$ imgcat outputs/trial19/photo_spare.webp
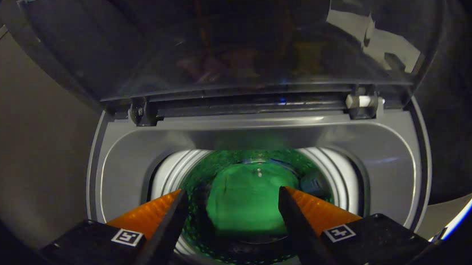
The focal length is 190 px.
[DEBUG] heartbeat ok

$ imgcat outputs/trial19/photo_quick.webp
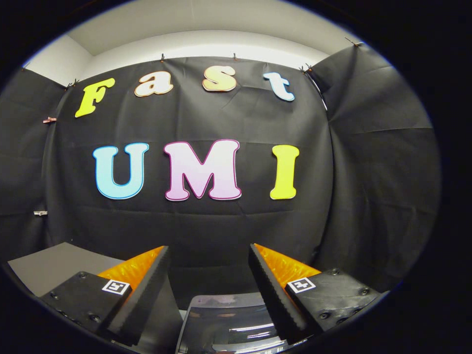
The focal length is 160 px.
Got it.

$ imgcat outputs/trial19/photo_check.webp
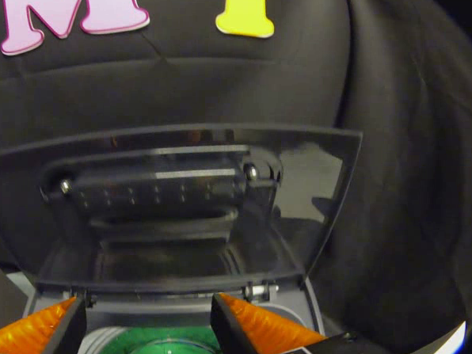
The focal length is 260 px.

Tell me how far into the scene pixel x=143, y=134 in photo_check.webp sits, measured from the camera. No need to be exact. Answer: Its depth is about 157 millimetres.
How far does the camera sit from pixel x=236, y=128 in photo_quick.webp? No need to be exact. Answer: It's about 752 millimetres away.
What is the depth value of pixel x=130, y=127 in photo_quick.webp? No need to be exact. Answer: Depth: 654 millimetres.
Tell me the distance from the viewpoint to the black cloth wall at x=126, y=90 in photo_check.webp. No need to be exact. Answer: It's about 533 millimetres away.
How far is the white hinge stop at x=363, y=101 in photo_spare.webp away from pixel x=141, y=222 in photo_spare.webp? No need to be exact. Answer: I get 200 millimetres.
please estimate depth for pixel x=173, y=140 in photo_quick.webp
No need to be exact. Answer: Somewhere near 700 millimetres.
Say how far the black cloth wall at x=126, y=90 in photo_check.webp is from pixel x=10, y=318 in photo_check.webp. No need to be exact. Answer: They're about 571 millimetres apart.
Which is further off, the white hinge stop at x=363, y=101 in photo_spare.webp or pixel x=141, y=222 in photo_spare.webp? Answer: My answer is the white hinge stop at x=363, y=101 in photo_spare.webp.
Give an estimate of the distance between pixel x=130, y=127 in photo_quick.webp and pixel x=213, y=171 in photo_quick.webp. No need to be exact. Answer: I get 508 millimetres.
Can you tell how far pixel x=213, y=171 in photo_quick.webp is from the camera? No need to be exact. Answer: 727 millimetres.
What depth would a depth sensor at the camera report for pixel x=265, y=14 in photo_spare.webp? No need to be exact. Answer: 87 millimetres from the camera.
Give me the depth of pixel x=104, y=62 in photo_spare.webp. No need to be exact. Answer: I'd estimate 124 millimetres.
